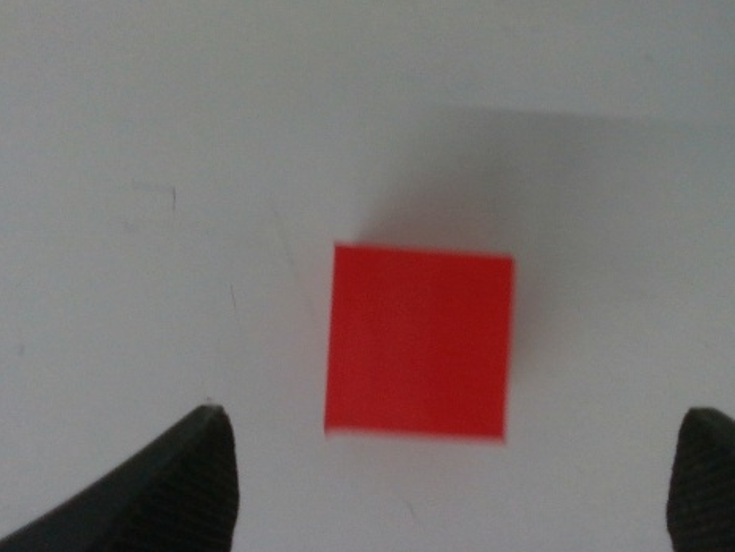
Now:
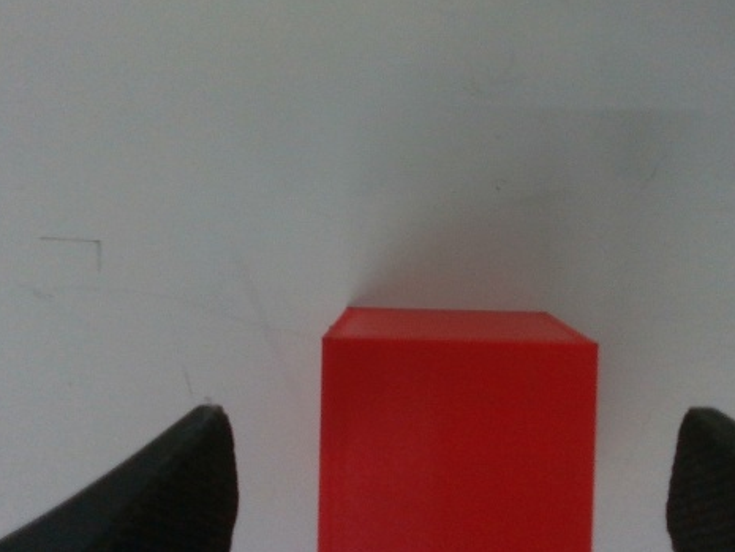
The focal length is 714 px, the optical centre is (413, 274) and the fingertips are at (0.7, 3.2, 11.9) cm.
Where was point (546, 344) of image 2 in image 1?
[479, 258]
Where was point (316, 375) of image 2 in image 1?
[326, 293]
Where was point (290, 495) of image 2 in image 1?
[304, 385]
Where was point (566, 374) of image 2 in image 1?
[492, 282]
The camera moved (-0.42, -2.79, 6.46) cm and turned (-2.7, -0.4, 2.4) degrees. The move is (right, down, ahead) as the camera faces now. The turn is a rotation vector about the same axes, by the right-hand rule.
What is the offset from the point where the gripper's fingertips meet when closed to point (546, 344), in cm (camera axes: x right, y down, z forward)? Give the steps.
Same point in image 1: (479, 258)
Lens distortion: small
With the camera's turn undone = (479, 258) rotated by (2.7, 0.4, -2.4) degrees = (483, 221)
Shift in y = 221 - 344 = -123 px
Pixels from centre = 221 - 274 = -53 px
Depth = (focal length × move down - pixels from centre × move ahead) / shift = (714 × (-2.79) - (-53) × 6.46) / (-123) = (-1992.06 - (-342.38)) / (-123) = -1649.68 / (-123) = 13.4 cm
Right of the camera = (x - centre x) × depth / focal length = (546 - 413) × 13.4 / 714 = 2.5 cm
Down from the camera = (y - centre y) × depth / focal length = (344 - 274) × 13.4 / 714 = 1.3 cm
From the fingertips = (right, down, depth) - fingertips = (2.5, 1.3, 13.4) - (0.7, 3.2, 11.9) = (1.8, -1.9, 1.5) cm
Would the fingertips close on that exact spot? no
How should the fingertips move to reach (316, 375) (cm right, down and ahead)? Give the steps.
Same point in image 1: (326, 293)
Lens distortion: small
With the camera's turn undone = (326, 293) rotated by (2.7, 0.4, -2.4) degrees = (331, 263)
Shift in y = 263 - 375 = -112 px
Pixels from centre = 263 - 274 = -11 px
Depth = (focal length × move down - pixels from centre × move ahead) / shift = (714 × (-2.79) - (-11) × 6.46) / (-112) = (-1992.06 - (-71.06)) / (-112) = -1921 / (-112) = 17.2 cm
Right of the camera = (x - centre x) × depth / focal length = (316 - 413) × 17.2 / 714 = -2.3 cm
Down from the camera = (y - centre y) × depth / focal length = (375 - 274) × 17.2 / 714 = 2.4 cm
From the fingertips = (right, down, depth) - fingertips = (-2.3, 2.4, 17.2) - (0.7, 3.2, 11.9) = (-3.0, -0.8, 5.3) cm
Would the fingertips close on that exact spot? no
